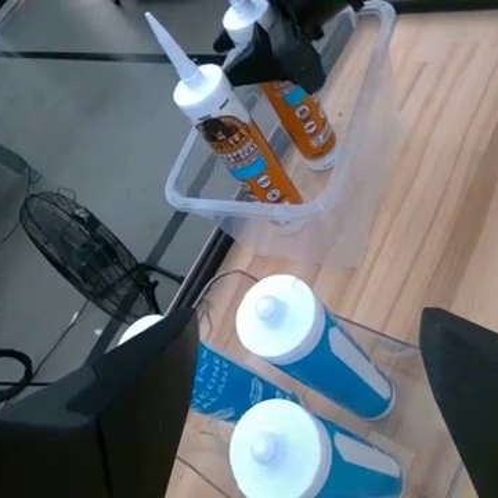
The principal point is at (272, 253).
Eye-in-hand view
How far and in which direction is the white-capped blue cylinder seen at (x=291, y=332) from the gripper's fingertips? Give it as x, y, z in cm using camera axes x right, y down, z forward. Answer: 0.0, 2.2, 12.4
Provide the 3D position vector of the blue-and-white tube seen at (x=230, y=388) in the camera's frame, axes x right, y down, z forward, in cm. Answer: -2.9, 9.4, 31.2
